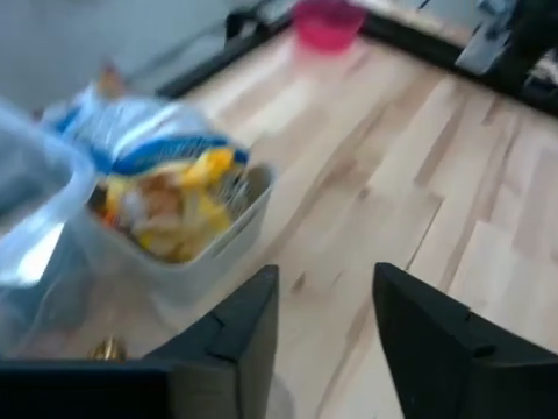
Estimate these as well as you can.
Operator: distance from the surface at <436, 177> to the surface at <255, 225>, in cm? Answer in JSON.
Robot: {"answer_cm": 25.4}
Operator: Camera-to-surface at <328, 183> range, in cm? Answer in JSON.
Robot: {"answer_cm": 44.8}
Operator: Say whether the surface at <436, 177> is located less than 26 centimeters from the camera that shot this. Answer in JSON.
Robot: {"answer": false}
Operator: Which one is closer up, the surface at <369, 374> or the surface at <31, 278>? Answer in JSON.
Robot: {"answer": "surface at <31, 278>"}
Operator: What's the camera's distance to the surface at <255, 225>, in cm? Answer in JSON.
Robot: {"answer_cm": 36.0}
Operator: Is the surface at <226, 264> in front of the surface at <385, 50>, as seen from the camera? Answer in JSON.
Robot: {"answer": true}
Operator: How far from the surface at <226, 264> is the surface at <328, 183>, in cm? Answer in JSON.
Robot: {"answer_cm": 16.6}
